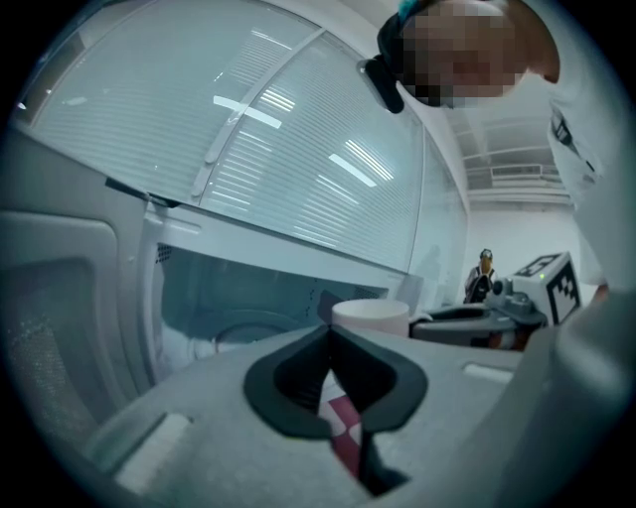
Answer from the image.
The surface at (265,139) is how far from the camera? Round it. It's about 40 centimeters away.
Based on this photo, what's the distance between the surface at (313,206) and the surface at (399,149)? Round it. Roughly 88 centimeters.
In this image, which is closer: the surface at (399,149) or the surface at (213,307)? Should be the surface at (213,307).
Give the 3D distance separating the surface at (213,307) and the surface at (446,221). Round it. Around 217 centimeters, point to point.
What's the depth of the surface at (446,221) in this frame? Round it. I'd say 144 centimeters.
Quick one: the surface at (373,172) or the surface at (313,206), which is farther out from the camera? The surface at (373,172).
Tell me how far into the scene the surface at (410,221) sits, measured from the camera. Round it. Looks like 96 centimeters.
